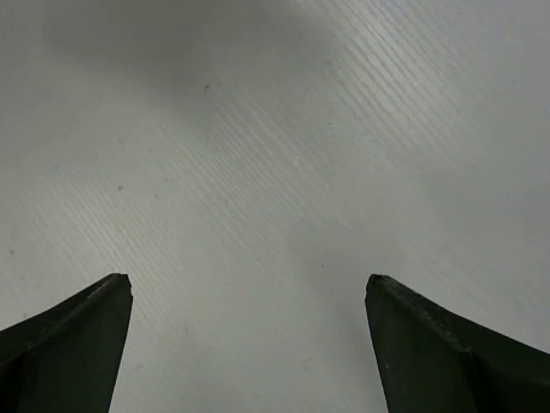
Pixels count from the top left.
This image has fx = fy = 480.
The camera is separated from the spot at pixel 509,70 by 22 cm.
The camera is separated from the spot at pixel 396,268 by 22 cm.
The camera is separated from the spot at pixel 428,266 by 22 cm.
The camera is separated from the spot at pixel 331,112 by 23 cm.
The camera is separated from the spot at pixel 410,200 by 22 cm.
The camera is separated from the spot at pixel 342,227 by 23 cm.
